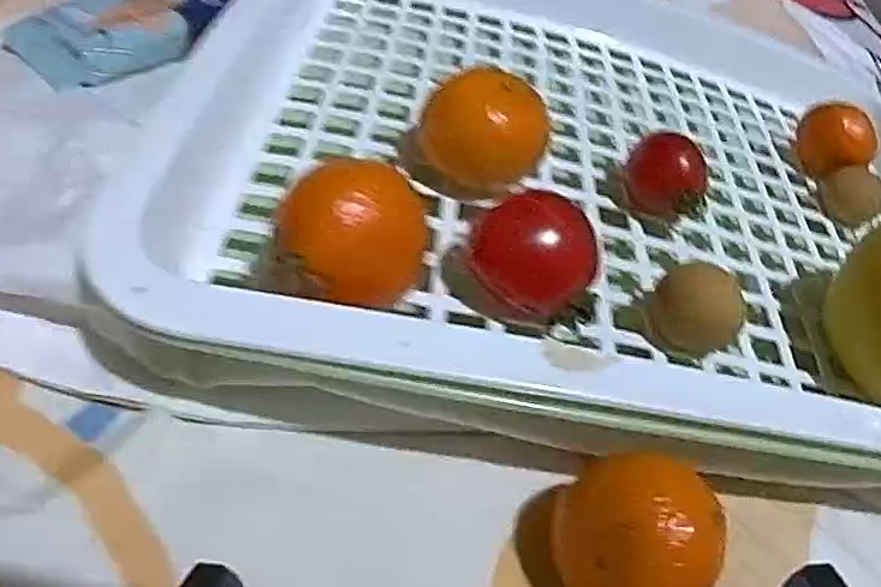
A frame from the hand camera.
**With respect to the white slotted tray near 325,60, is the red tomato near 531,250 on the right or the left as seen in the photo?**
Right

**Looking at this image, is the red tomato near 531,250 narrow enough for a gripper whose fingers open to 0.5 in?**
No

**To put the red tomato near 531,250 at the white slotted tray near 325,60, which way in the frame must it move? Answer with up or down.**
Up

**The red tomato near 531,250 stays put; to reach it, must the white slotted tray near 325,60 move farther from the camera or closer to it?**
Closer

